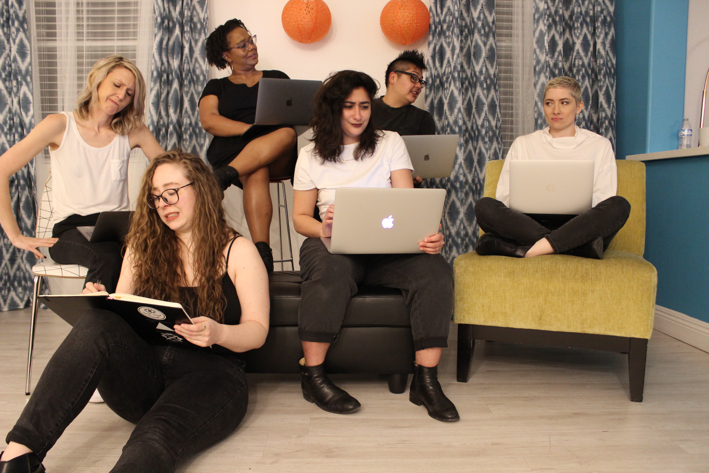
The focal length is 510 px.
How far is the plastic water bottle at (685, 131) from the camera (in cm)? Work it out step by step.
Edge pixels: (685, 117), (685, 149)
True span ~ 16.1 cm
Span in the image = 149 - 117 = 32 px
Distance = focal length * true span / span in the image = 510 * 16.1 / 32 = 256.6 cm
